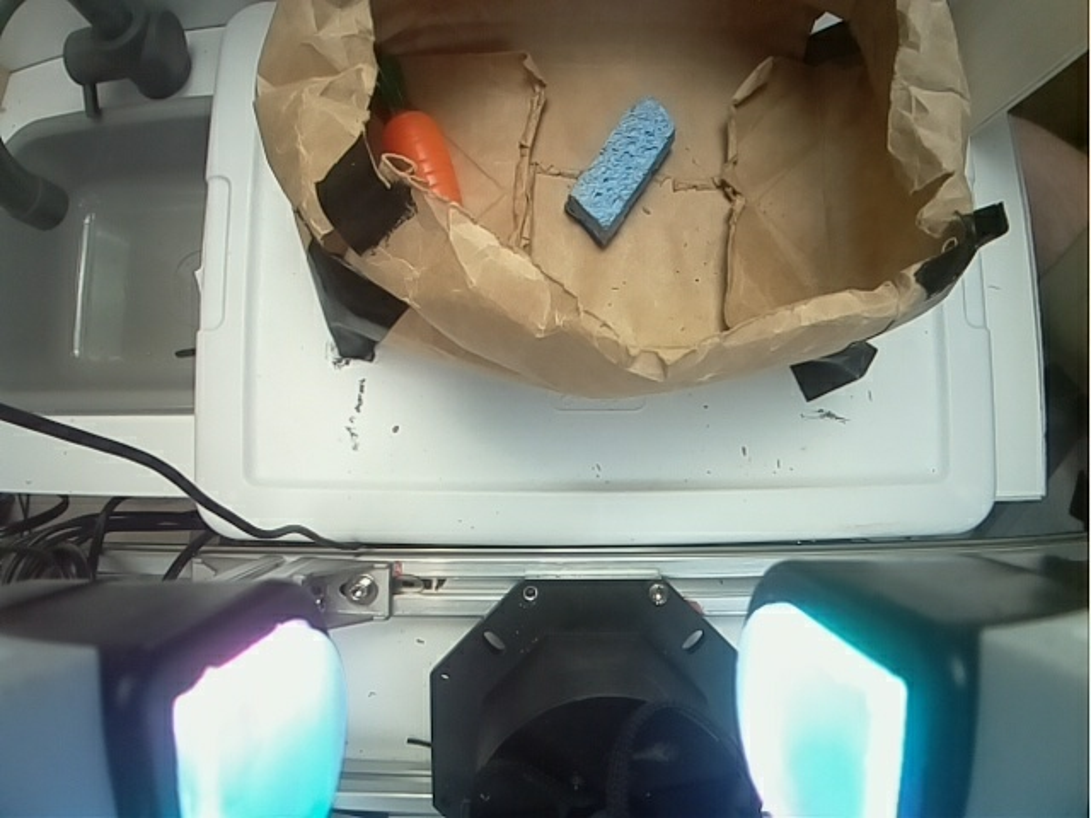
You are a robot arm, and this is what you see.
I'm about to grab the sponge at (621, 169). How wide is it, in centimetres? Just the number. 2.7
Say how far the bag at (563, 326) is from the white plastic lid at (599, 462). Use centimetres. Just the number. 13.3
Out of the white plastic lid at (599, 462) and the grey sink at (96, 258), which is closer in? white plastic lid
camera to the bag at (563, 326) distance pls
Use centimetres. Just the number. 15.4
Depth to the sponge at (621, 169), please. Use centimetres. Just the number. 26.7
